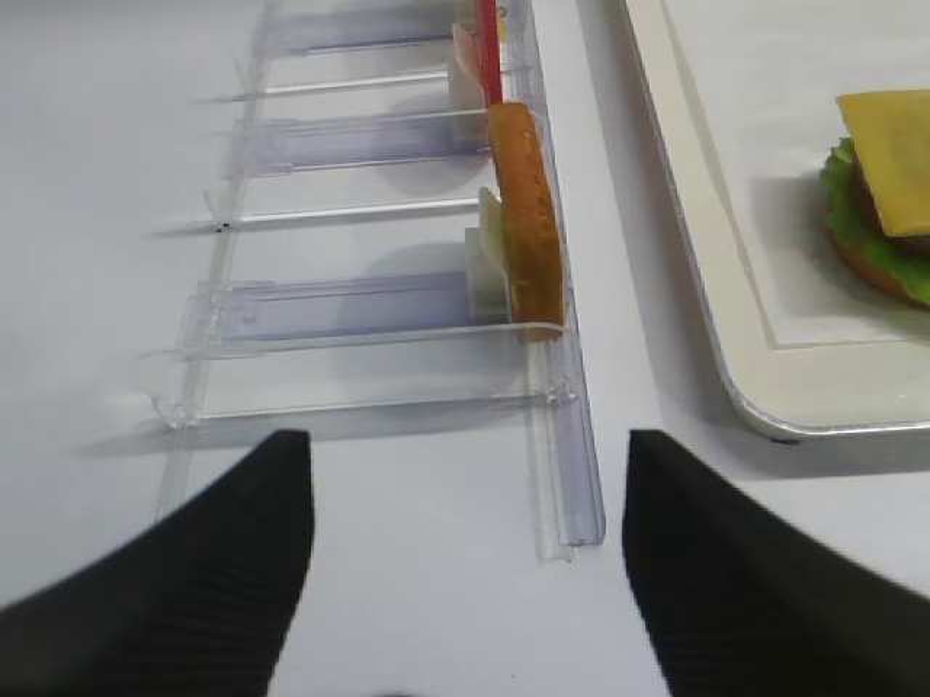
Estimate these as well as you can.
From the viewpoint of this photo, the brighter yellow slice is 31.8 cm away.
The planar move that aligns the end effector with the brighter yellow slice is 18.7 cm right and 3.4 cm up.
